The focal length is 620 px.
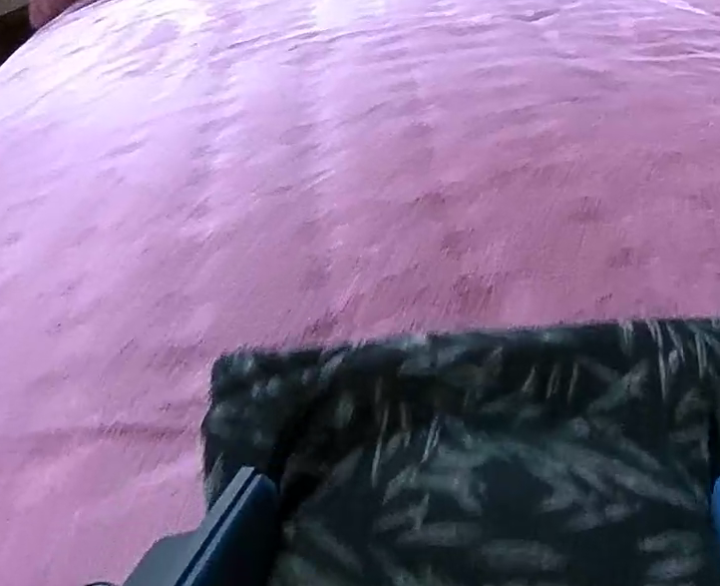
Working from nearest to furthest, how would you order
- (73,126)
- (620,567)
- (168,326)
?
(620,567)
(168,326)
(73,126)

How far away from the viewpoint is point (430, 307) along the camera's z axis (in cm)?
18.4

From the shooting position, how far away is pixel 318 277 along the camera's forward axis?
203mm

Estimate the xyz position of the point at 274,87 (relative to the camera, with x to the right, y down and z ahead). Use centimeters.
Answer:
(-5.1, -11.3, 32.9)

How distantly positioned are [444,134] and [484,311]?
0.111 metres

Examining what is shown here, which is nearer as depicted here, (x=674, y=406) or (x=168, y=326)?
(x=674, y=406)

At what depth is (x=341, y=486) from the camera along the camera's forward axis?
10.8cm

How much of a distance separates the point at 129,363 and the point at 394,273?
9.2cm

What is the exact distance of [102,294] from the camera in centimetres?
21.9

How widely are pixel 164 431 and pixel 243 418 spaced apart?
60mm

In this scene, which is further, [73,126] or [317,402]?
[73,126]

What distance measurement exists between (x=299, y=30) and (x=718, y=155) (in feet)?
0.962

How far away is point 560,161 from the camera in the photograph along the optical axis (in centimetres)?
23.4

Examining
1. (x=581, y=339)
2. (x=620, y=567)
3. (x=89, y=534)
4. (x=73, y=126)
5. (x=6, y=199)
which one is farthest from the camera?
(x=73, y=126)

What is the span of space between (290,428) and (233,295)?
9.5 cm

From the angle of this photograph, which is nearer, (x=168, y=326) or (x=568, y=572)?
(x=568, y=572)

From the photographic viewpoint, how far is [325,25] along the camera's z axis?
40.5 cm

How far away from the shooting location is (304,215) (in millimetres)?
230

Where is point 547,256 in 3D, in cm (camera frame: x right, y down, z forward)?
(6.1, -1.2, 19.3)

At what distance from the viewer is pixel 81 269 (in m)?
0.235

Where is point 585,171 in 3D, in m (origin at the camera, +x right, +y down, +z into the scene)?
(0.087, -0.049, 0.227)

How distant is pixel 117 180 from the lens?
0.284 metres

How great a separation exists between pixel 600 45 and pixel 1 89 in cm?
52.3
